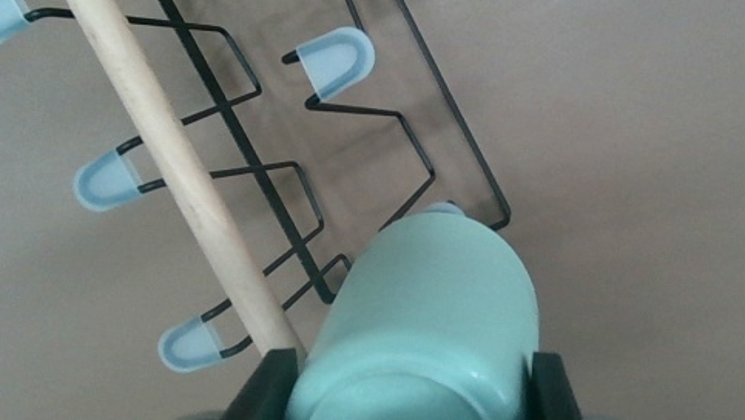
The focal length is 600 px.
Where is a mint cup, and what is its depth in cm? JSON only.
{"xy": [424, 377], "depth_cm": 12.5}
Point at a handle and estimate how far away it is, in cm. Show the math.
Position in the image: (131, 84)
Endpoints: (114, 90), (152, 69)
Span in the image = sqrt((152 - 114)**2 + (90 - 69)**2) = 43 px
True span ~ 1.3 cm
Distance from the camera = focal length * true span / span in the image = 600 * 1.3 / 43 = 18.1 cm
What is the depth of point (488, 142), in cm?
35.7
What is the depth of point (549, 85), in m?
0.35
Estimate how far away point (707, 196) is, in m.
0.35
